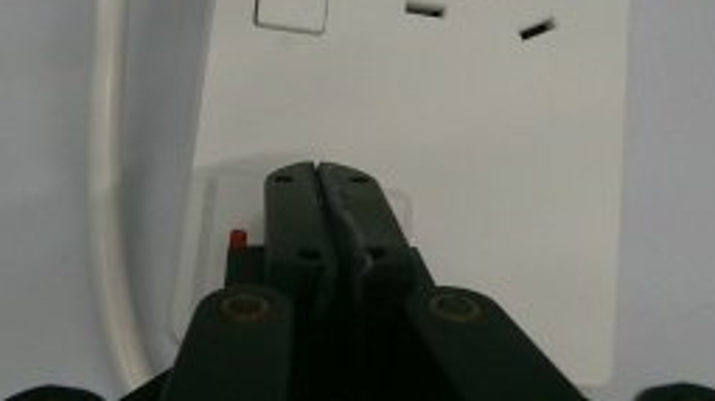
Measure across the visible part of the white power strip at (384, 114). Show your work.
Physical size: about 8.3 cm
Edge pixels: (201, 103), (621, 130)
Size in pixels = sqrt((621 - 201)^2 + (130 - 103)^2) = 421 px
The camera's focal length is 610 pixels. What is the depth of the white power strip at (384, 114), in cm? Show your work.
Distance from the camera = focal length * physical size / size in pixels = 610 * 8.3 / 421 = 12.0 cm
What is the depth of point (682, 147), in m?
0.147
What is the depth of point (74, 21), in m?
0.139
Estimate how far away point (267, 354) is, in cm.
6.6
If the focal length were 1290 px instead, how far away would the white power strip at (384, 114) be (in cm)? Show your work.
Distance from the camera = focal length * physical size / size in pixels = 1290 * 8.3 / 421 = 25.4 cm
